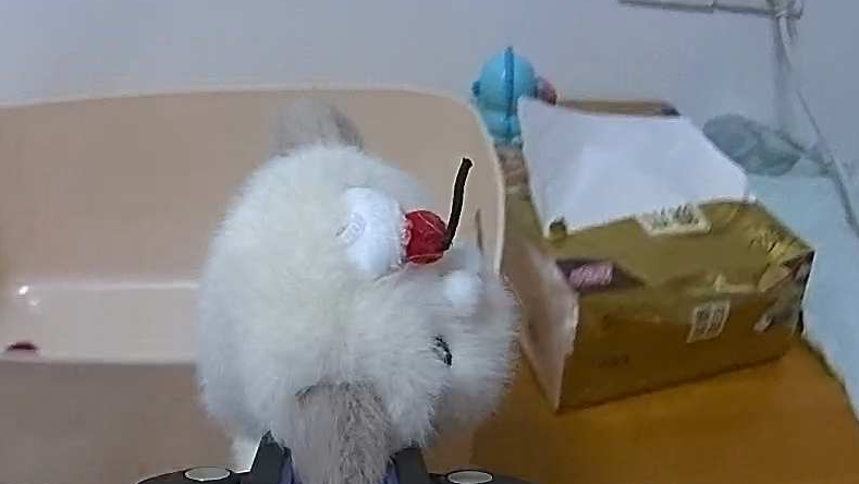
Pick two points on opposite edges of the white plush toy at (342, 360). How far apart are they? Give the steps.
Real span: about 4.8 cm
Endpoints: (203, 276), (455, 430)
Apparent span = sqrt((455 - 203)^2 + (430 - 276)^2) = 295 px
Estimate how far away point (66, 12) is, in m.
0.657
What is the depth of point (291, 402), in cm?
11.9
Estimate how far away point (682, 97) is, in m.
0.654
